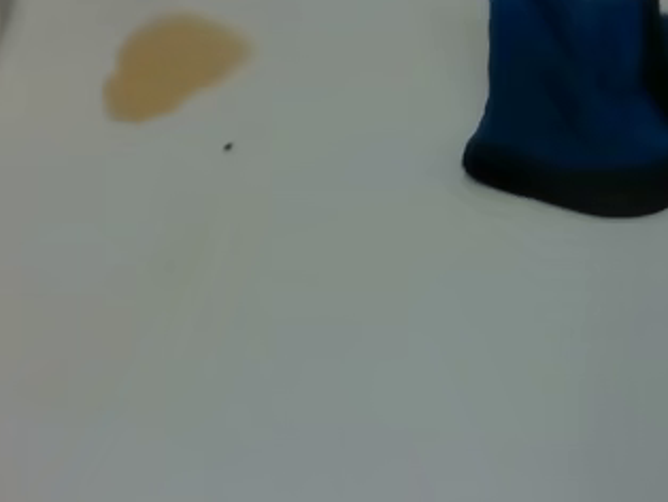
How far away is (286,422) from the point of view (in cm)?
52.0

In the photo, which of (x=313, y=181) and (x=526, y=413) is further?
(x=313, y=181)

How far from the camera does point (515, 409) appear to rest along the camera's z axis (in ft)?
1.664

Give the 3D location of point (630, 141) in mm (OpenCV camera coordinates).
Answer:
(127, -47, 551)

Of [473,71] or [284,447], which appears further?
[473,71]

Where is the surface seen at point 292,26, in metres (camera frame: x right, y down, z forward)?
(-0.019, -0.107, 0.627)

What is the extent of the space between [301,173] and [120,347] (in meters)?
0.112

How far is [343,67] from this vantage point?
610 millimetres

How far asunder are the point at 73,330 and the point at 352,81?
6.72 inches

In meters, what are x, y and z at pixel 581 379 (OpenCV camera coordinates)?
(0.099, 0.051, 0.510)

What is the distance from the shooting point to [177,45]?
632 millimetres

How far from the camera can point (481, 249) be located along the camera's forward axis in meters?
0.548

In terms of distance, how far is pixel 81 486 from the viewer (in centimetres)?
52.0

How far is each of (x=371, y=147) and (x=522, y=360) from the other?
12.7 centimetres

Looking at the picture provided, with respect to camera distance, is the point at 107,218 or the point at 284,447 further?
the point at 107,218

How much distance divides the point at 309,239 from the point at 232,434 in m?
0.095

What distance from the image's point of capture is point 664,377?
505 mm

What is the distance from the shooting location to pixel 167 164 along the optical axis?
0.596m

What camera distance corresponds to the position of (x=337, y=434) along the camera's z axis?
514mm

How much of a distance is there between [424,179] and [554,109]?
64mm

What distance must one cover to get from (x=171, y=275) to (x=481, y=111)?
0.157 m
